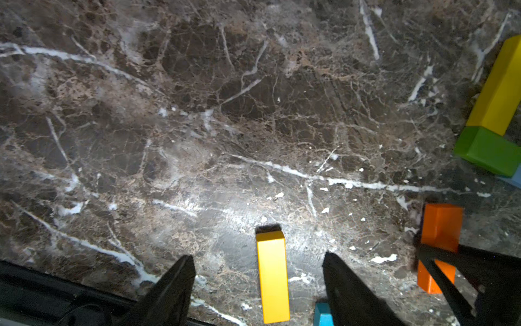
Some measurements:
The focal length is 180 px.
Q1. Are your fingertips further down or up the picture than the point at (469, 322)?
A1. Up.

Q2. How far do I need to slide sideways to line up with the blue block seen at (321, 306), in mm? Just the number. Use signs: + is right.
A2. 75

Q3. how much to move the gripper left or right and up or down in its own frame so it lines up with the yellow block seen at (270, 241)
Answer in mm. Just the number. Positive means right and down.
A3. [14, 66]

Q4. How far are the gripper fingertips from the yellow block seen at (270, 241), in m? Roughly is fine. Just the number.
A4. 0.10

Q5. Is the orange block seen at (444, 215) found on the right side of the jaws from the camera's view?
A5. Yes.

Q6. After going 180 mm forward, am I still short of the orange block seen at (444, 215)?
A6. No.

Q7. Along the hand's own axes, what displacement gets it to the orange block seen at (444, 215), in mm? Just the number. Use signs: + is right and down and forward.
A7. [195, 47, 81]

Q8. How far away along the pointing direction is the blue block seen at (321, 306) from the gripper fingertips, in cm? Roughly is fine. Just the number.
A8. 5

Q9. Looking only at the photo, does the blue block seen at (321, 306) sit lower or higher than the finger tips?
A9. Lower.

